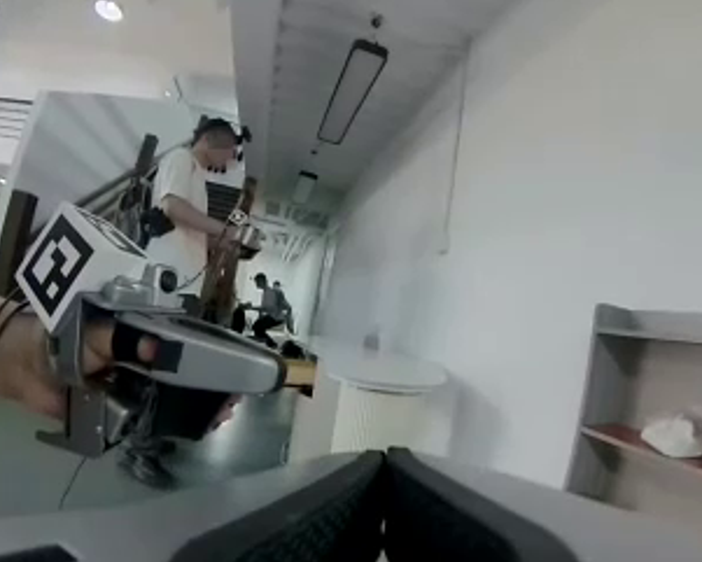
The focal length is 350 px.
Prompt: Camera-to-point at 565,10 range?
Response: 1.011 m

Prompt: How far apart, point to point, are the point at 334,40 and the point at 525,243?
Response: 1.863 m

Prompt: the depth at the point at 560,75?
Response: 1.022 m

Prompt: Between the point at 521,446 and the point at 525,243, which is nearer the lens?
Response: the point at 521,446

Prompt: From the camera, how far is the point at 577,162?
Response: 0.917 m

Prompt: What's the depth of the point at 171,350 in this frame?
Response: 0.206 m

